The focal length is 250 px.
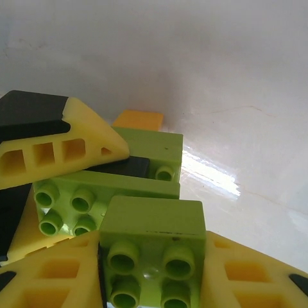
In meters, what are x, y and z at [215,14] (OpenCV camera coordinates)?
(0.041, -0.092, 0.166)

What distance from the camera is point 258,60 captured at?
17.4 cm

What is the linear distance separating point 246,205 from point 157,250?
0.168 meters

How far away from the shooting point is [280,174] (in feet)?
0.674

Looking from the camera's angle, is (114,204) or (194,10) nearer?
(114,204)

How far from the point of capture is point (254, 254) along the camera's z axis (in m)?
0.074

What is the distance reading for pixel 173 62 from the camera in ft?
0.595

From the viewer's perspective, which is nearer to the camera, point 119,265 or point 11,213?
point 119,265

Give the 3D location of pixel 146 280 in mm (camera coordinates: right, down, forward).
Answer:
(-2, 39, 77)

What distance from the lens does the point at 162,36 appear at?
0.575 ft

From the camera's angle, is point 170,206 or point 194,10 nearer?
point 170,206

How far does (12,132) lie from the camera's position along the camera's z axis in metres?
0.090

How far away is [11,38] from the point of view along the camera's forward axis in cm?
18.9

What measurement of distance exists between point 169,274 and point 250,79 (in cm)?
15.3

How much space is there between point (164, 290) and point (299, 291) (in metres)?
0.037

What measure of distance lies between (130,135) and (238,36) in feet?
0.333

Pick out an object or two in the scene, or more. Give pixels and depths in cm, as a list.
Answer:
- short lime brick (152, 234): 7.2 cm

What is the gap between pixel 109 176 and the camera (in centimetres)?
10.9
